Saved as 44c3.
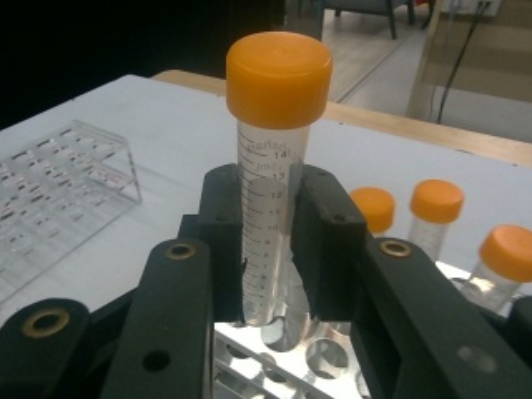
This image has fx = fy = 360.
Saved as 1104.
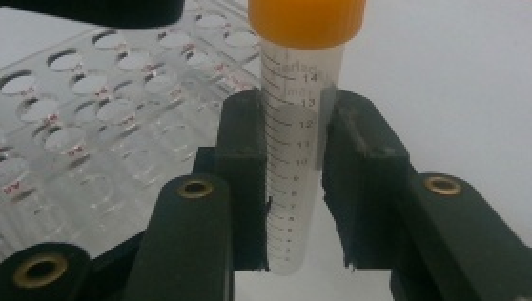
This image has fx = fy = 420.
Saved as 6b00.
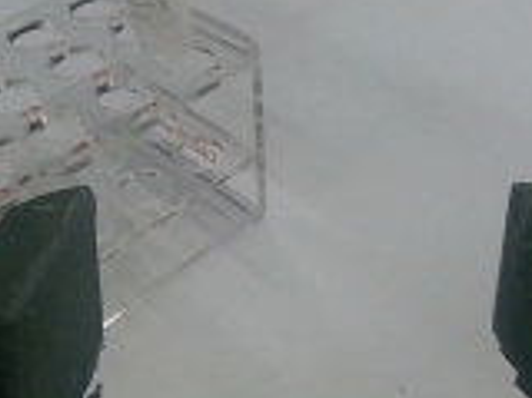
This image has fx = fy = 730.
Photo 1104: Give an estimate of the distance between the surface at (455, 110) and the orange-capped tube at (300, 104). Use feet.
Around 0.7 feet.
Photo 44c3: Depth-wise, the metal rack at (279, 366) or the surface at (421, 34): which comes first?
The metal rack at (279, 366) sits closer.
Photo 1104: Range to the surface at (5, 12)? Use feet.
It's 1.2 feet away.
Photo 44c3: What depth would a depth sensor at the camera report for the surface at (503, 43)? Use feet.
It's about 4.4 feet away.
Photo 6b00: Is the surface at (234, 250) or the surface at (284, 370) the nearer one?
The surface at (284, 370).
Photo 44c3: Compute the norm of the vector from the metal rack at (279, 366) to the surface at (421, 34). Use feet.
I'd say 12.9 feet.
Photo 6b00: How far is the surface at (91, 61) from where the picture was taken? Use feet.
0.8 feet or so.
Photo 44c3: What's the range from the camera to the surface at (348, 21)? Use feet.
Looks like 12.7 feet.
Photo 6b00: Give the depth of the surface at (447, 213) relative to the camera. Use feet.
I'd say 0.9 feet.
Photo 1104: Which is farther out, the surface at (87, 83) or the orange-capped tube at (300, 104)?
The farther one is the surface at (87, 83).
